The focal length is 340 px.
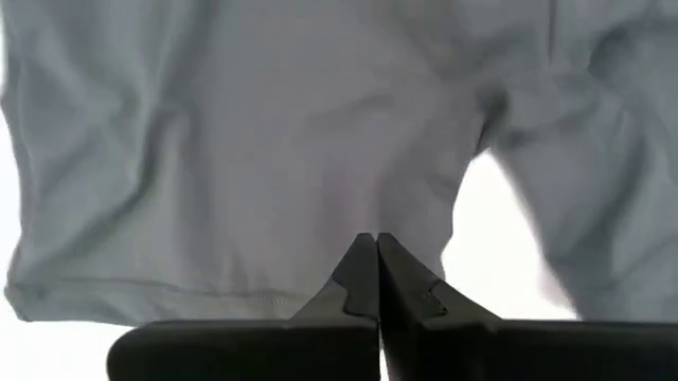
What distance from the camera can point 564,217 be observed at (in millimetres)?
137

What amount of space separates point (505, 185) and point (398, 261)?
0.079m

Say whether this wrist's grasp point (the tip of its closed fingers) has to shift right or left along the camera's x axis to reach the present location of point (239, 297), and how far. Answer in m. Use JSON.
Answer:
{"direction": "left", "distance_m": 0.056}

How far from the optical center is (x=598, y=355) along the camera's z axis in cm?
3.4

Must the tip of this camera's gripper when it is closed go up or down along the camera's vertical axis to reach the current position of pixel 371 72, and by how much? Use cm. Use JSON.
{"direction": "up", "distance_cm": 6.8}

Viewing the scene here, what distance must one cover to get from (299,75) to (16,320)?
191 millimetres

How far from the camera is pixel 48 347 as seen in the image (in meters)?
0.175

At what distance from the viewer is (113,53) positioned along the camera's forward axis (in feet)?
0.489

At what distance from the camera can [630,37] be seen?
0.127 meters

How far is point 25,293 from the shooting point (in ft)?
0.546

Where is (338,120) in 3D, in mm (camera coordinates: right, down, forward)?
(-1, -30, 144)

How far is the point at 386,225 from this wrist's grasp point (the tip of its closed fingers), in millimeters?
39

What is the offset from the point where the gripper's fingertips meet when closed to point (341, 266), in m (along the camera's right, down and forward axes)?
(-0.011, -0.001, -0.029)

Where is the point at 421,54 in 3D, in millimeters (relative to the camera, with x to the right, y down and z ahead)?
(32, -55, 137)

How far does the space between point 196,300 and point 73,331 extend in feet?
0.248

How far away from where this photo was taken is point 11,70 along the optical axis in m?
0.154

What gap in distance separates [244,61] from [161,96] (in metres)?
0.040

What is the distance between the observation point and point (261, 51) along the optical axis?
144mm

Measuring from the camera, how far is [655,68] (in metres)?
0.127

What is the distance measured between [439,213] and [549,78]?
68 mm

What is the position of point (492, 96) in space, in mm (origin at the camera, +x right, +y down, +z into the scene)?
(60, -38, 136)

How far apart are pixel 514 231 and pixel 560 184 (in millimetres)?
26
